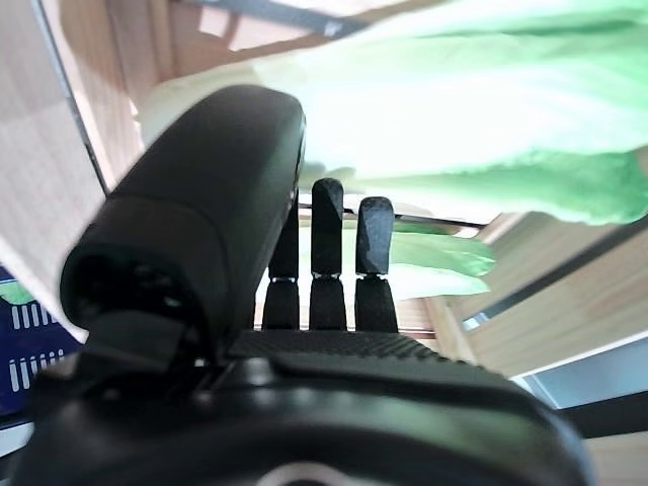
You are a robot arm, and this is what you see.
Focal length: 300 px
### Compute the depth of pixel column 62, row 333 in camera coordinates. Give it in millimetres. Roughly is fine. Format: JSON
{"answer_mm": 619}

### Compute the depth of pixel column 22, row 372 in camera coordinates. Give it in millimetres. Roughly is fine. Format: JSON
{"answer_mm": 561}

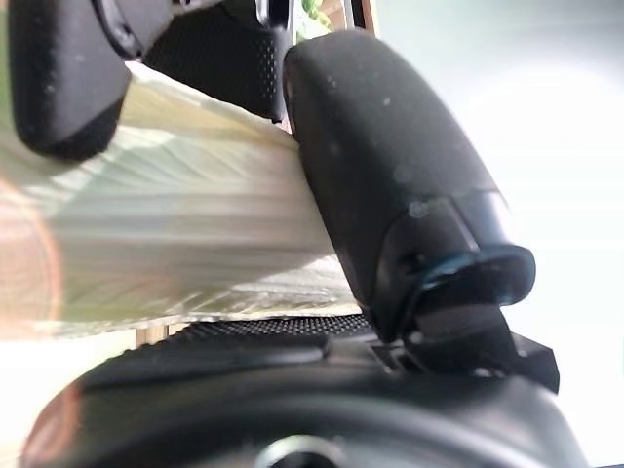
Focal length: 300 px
### Compute the depth of pixel column 257, row 46 in camera coordinates. Give it in millimetres. Roughly is fine. Format: JSON
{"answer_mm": 151}

